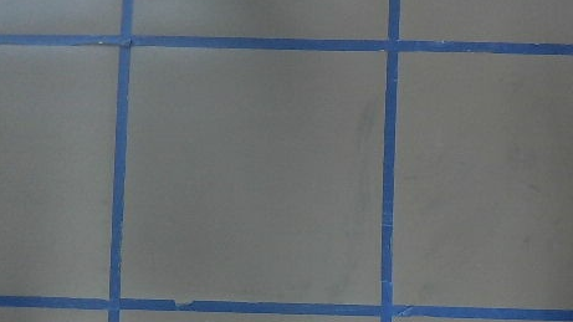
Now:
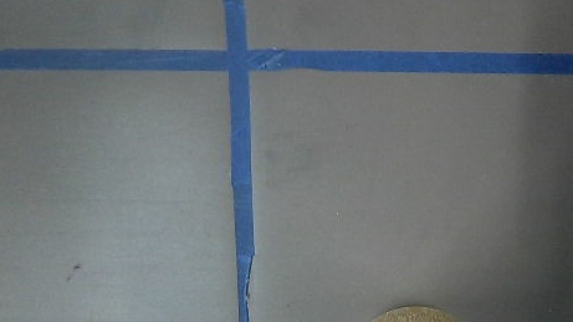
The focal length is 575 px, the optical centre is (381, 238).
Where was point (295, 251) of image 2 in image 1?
out of view
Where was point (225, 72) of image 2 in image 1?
[378, 317]
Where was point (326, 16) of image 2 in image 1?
[436, 289]
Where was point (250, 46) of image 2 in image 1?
[394, 303]
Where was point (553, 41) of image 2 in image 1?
[562, 303]
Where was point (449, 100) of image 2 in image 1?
out of view
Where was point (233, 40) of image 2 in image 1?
[384, 300]
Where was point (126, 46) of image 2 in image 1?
[325, 302]
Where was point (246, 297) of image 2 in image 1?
out of view
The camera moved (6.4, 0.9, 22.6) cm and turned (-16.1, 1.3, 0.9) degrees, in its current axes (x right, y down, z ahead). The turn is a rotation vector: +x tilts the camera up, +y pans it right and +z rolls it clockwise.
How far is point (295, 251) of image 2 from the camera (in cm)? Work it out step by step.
In image 1: out of view, so can't triangulate
Depth: about 31.3 cm
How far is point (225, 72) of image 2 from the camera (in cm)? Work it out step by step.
In image 1: (378, 317)
Lens distortion: small
Corrected for the turn = (378, 317) rotated by (16.1, -1.3, -0.9) degrees = (365, 154)
Shift in x = 365 - 225 = 140 px
Pixels from centre = 365 - 381 = -16 px
Depth = (focal length * move right - pixels from centre * move ahead) / shift = (575 * 6.4 - (-16) * 22.6) / 140 = (3680 - (-361.6)) / 140 = 4041.6 / 140 = 28.9 cm
